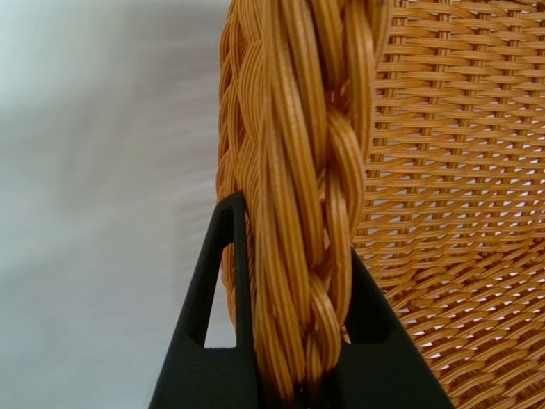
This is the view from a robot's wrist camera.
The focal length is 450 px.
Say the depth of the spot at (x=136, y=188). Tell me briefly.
7.3 inches or so.
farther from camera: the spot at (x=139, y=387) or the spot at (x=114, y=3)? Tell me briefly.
Probably the spot at (x=139, y=387).
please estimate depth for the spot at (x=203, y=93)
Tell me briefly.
About 7.7 inches from the camera.
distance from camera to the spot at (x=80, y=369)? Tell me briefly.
Looks like 7.3 inches.
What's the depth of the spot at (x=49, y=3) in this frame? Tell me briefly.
About 6.1 inches.
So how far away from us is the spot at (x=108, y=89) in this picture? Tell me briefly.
Depth: 6.7 inches.
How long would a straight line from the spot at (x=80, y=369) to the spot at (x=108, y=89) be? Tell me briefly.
About 4.6 inches.
